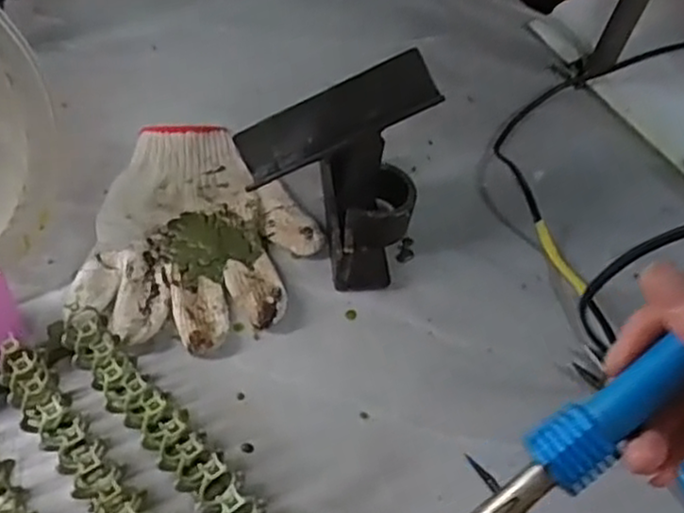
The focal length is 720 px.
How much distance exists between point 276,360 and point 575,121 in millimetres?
371

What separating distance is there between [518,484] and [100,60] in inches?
20.76

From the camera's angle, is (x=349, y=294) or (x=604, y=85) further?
(x=604, y=85)

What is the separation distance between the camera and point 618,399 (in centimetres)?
26.6

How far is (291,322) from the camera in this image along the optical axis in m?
0.467

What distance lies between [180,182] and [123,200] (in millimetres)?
44

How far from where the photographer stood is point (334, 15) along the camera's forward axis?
730mm

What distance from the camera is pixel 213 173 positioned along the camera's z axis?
1.755 ft

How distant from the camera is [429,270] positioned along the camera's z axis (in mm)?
510

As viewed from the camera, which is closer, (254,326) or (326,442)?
(326,442)

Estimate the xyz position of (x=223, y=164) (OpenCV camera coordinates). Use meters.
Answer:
(-0.090, -0.069, 0.538)

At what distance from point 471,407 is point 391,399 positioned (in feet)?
0.161

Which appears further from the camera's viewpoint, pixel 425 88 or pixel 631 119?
pixel 631 119

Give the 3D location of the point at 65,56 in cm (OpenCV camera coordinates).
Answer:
(-24.4, -17.7, 62.6)

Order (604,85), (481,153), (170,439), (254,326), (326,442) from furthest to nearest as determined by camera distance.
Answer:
1. (604,85)
2. (481,153)
3. (254,326)
4. (326,442)
5. (170,439)

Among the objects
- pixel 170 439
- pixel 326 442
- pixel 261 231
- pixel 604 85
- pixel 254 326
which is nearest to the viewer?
pixel 170 439

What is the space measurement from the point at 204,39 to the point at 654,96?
1.374 ft

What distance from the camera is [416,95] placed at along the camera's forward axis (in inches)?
18.24

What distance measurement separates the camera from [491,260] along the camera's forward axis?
1.735 feet

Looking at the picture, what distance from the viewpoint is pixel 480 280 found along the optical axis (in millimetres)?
514

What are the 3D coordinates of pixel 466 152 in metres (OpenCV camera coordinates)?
(0.104, -0.087, 0.602)

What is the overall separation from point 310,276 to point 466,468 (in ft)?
0.536

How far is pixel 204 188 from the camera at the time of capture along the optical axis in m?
0.528
